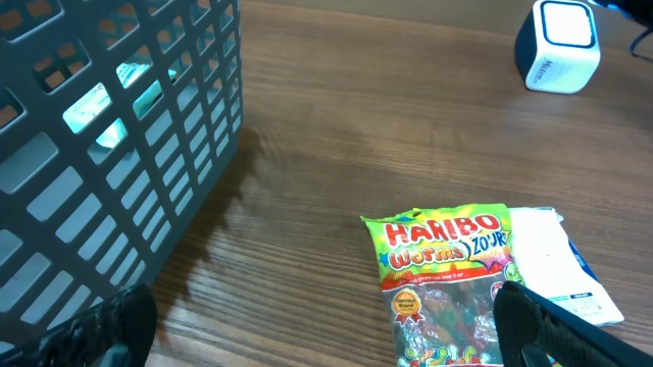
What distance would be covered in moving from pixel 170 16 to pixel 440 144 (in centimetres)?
33.5

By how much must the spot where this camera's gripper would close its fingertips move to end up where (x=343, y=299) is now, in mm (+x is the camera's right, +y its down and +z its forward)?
(15, 71, 204)

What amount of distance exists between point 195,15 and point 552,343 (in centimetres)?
26.1

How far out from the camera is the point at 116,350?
0.249 feet

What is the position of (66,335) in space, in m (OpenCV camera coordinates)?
(-0.052, 0.031, 0.066)

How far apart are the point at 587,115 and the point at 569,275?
300 mm

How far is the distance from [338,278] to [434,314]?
8.9cm

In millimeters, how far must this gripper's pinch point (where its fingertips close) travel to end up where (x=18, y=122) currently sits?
133

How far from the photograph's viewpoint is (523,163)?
1.347ft

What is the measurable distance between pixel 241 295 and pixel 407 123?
0.299 m

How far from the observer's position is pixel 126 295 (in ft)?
0.267

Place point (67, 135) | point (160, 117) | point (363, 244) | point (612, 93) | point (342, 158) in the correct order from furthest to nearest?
point (612, 93)
point (342, 158)
point (363, 244)
point (160, 117)
point (67, 135)

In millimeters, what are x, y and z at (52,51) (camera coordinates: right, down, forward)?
(-108, -52, 129)

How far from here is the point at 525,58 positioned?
0.509 meters

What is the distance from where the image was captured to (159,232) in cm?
26.3

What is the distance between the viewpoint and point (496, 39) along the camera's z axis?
59.4 cm

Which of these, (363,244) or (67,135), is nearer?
(67,135)

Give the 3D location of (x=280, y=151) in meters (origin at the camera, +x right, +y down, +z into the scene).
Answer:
(-0.058, -0.040, 0.405)

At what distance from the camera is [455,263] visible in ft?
0.927

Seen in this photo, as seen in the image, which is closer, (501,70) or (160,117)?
(160,117)

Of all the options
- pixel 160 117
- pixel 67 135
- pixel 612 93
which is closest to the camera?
pixel 67 135

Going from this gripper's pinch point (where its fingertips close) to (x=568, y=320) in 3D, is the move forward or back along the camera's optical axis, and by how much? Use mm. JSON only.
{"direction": "back", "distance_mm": 25}

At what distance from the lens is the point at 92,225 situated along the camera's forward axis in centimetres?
18.1

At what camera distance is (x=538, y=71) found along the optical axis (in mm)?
483

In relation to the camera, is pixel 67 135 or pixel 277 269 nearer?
pixel 67 135

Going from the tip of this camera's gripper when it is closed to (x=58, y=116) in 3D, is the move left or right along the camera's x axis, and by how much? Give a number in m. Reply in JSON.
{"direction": "left", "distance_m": 0.114}

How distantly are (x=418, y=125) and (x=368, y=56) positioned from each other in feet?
0.571
